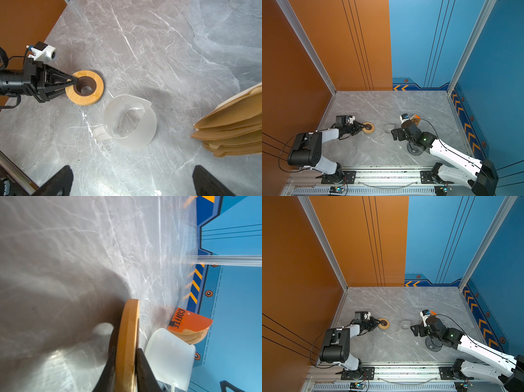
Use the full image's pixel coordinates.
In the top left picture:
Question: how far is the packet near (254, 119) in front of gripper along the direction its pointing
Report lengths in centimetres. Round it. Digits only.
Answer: 7

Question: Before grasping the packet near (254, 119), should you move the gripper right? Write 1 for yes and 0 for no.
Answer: 1

